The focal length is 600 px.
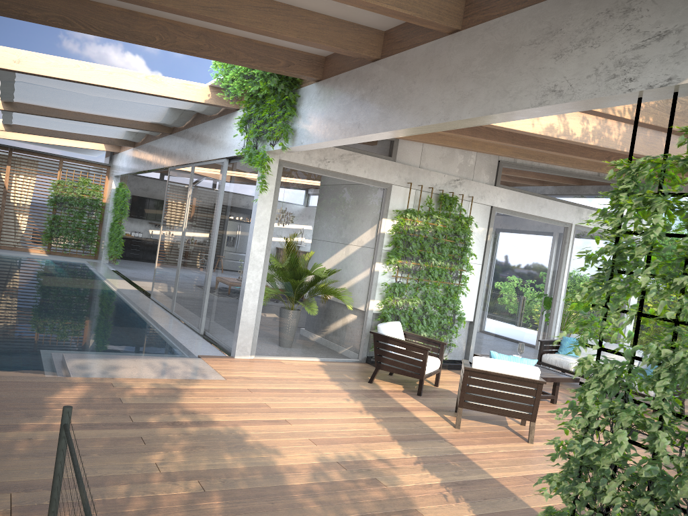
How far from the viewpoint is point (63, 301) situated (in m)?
10.7

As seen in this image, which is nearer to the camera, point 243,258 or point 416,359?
point 416,359

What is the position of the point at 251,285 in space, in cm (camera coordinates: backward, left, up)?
(-777, 120, -35)

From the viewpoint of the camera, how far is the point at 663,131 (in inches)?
242

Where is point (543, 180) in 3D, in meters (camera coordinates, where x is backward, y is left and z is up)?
(-10.28, -3.45, 1.34)

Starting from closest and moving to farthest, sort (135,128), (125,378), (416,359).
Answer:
(125,378) < (416,359) < (135,128)

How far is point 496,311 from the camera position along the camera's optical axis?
10015 mm

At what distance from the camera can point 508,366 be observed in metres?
5.92

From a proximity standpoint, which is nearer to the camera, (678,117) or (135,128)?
(678,117)

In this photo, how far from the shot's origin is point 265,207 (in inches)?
305

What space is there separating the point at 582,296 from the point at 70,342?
21.5ft

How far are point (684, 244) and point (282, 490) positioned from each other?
2.83 metres

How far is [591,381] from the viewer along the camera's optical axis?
3.18m

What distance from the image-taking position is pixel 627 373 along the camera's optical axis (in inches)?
118

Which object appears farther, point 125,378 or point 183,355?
point 183,355

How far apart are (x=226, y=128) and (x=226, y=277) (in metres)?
2.35

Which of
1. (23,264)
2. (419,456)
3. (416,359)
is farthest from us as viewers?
(23,264)

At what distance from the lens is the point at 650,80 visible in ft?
10.1

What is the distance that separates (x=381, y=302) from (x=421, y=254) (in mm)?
968

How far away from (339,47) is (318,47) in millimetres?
185

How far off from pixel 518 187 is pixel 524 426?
472 cm

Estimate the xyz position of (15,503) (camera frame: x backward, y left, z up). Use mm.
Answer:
(-3276, 1805, -1350)

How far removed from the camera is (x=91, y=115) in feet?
38.2
